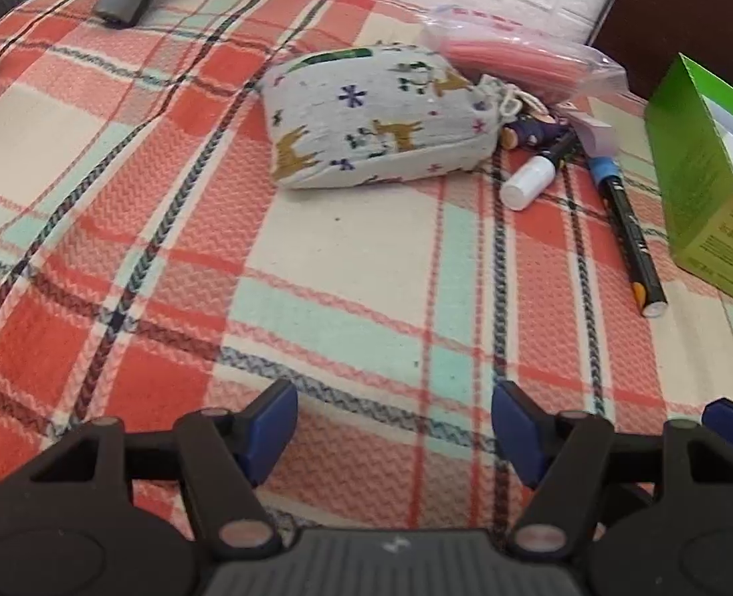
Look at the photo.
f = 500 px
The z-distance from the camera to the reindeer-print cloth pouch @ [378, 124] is 21.1 centimetres.
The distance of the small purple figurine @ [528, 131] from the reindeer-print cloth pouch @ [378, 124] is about 11.9 centimetres.
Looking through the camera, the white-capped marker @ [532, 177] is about 25.2 centimetres away.
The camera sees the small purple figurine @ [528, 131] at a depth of 28.1 centimetres.
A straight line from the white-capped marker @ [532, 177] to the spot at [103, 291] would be 21.4 centimetres long.
